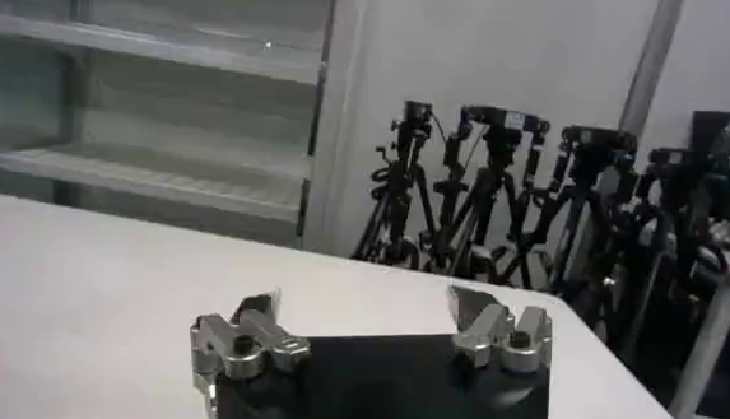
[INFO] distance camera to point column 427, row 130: 110 centimetres
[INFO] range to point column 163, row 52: 109 centimetres
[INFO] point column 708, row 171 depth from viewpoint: 111 centimetres
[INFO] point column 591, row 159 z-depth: 123 centimetres
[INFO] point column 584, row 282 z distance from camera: 119 centimetres
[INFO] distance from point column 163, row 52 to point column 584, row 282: 130 centimetres
